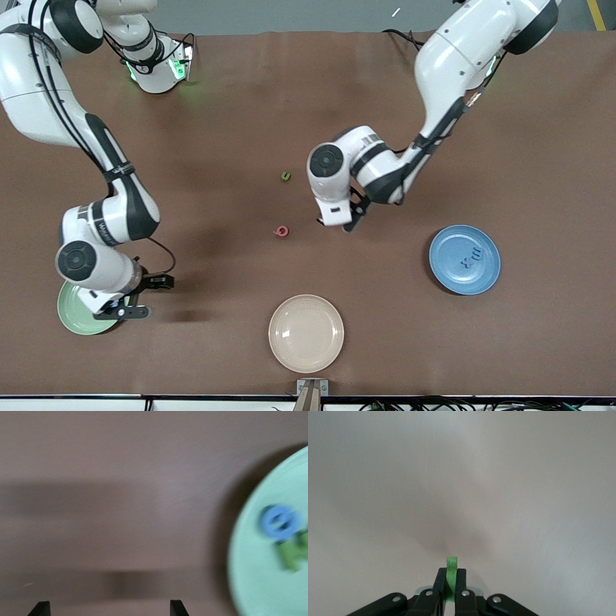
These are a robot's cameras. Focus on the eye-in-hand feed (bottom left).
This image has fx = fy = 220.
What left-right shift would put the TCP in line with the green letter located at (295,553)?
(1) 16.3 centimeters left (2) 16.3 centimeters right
2
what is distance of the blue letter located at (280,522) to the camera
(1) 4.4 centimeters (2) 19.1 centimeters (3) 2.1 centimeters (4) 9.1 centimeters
2
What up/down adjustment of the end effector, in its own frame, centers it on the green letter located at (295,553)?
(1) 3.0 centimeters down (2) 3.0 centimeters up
2
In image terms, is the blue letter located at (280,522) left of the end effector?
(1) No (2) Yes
1
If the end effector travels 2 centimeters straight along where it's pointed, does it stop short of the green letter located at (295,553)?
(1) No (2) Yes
2
